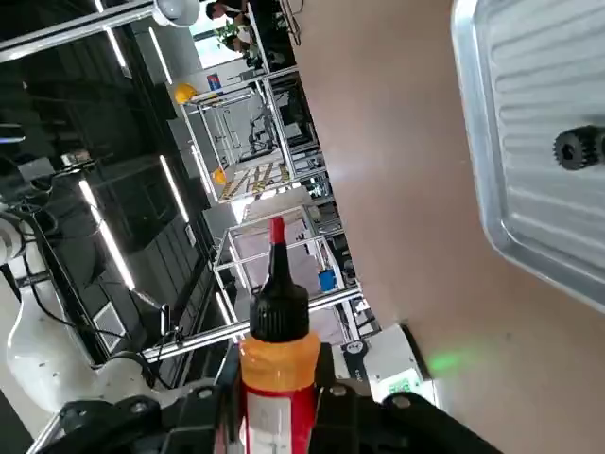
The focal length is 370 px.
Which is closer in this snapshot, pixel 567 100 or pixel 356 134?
pixel 567 100

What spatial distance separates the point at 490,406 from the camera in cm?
45.3

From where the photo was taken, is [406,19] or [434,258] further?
[434,258]

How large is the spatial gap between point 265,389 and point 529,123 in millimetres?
223

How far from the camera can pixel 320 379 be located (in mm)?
118

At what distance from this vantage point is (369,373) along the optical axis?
750 millimetres

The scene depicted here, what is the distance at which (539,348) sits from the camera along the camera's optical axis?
0.999 ft

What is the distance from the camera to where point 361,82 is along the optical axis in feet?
1.86

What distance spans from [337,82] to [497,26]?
1.712 ft

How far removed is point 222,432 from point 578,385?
0.28 metres

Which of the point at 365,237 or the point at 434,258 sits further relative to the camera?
the point at 365,237

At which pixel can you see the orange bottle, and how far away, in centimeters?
(277, 350), 12.6 centimeters

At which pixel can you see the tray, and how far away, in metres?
(529, 103), 0.224 metres

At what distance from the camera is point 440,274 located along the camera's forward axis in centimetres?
48.5

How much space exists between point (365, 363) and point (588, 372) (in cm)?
54.6

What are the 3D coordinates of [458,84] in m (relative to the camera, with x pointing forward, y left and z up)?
(0.300, -0.127, 0.119)

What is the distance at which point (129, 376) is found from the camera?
74.9 cm

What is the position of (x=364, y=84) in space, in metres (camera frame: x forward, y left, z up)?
(0.559, -0.093, 0.221)

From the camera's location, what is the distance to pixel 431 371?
2.267ft
